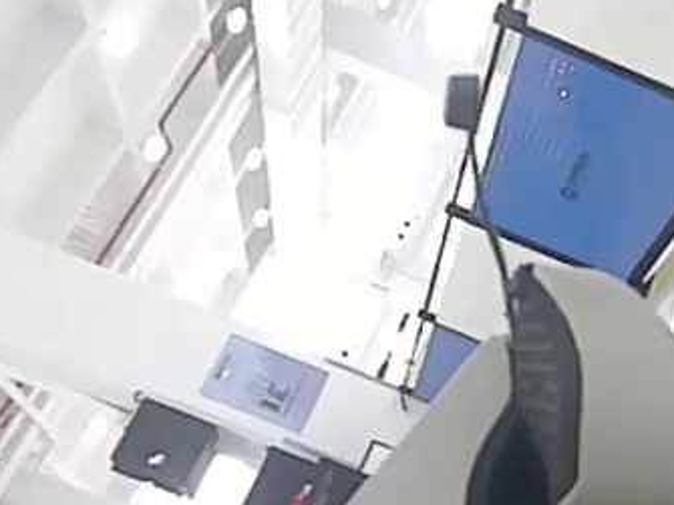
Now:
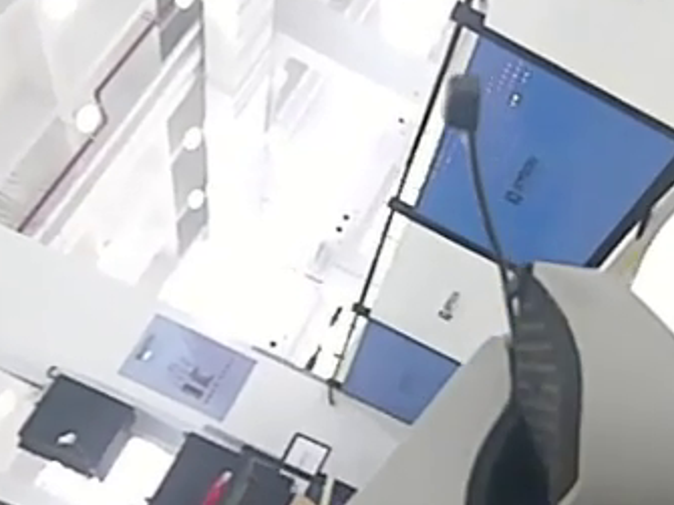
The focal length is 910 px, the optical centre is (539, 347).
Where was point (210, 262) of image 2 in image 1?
[278, 279]
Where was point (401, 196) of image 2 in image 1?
[457, 200]
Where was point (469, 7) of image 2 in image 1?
[511, 6]
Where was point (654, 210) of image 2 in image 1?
out of view
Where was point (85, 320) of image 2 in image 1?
[165, 344]
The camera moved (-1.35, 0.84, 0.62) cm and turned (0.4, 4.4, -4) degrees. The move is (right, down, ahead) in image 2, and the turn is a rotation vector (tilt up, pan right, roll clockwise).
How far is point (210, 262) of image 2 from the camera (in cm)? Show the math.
In image 1: (278, 279)
Lens distortion: small
With the camera's turn undone = (278, 279) rotated by (-0.4, -4.4, 4) degrees = (206, 263)
Parallax in x = 206 - 210 = -4 px, too small to triangulate
Depth: about 856.3 cm
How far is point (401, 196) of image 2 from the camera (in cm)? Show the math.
In image 1: (457, 200)
Lens distortion: small
With the camera's turn undone = (457, 200) rotated by (-0.4, -4.4, 4) degrees = (396, 197)
Parallax in x = 396 - 401 = -5 px, too small to triangulate
Depth: about 426.2 cm
